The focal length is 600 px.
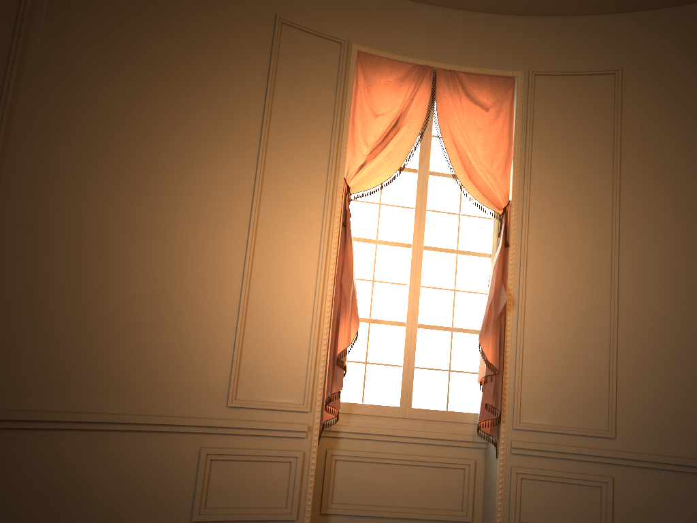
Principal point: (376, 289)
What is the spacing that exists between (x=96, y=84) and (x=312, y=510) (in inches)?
123

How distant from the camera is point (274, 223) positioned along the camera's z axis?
4225mm

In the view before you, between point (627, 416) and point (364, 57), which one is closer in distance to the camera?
point (627, 416)

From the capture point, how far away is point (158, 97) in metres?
3.83

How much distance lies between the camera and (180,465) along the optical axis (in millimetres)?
3733

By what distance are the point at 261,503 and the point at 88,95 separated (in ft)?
8.96

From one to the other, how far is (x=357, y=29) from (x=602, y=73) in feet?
6.36

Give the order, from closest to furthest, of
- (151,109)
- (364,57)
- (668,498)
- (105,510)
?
(105,510) → (151,109) → (668,498) → (364,57)

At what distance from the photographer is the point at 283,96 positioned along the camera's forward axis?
437 cm

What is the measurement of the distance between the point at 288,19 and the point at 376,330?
2.39m

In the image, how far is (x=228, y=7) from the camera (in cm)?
420

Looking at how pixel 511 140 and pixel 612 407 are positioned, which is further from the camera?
pixel 511 140

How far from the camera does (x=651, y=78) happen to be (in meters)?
4.62

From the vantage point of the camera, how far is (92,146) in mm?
3520

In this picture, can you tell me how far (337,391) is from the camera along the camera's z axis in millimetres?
4178

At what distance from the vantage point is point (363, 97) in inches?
183

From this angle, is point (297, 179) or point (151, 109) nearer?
point (151, 109)

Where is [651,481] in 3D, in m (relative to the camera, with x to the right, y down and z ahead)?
(1.87, 1.31, 4.10)

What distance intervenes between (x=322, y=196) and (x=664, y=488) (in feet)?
10.2

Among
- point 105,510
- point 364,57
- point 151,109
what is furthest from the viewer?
point 364,57

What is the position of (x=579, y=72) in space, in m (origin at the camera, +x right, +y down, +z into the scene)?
(1.60, -1.71, 4.76)

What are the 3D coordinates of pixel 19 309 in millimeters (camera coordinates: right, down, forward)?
(-1880, 106, 3179)

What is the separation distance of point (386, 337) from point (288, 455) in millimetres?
1150
